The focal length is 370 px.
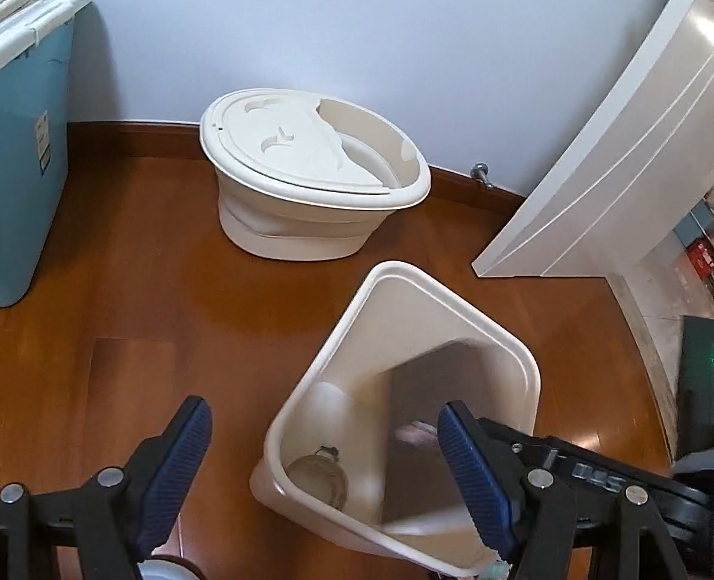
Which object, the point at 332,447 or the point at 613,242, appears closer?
the point at 332,447

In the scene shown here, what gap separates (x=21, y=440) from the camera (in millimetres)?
284

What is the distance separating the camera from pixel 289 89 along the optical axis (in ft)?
1.999

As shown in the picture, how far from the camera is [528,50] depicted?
60.8 centimetres

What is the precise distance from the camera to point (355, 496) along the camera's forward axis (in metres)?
0.424

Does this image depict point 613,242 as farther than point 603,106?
Yes

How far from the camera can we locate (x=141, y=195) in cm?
56.9

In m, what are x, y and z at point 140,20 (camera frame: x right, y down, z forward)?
(-0.330, -0.445, 0.400)

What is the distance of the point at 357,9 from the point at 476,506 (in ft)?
2.228

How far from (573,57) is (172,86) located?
2.801 ft

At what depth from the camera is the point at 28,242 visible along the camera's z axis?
37.4 centimetres

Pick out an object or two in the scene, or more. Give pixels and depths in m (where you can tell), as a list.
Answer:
- cream open bin (519, 357): 0.330 m
- tape roll (321, 477)
- cream lidded tub (315, 177): 0.459 m
- white door (633, 99)

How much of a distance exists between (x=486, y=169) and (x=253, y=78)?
1.987ft

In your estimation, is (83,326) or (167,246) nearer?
(83,326)

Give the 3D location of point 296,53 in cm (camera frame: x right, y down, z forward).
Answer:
(-9.5, -41.7, 55.1)

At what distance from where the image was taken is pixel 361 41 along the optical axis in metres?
0.557

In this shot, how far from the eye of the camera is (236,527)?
1.157 feet

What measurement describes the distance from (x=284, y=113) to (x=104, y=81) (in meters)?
0.342
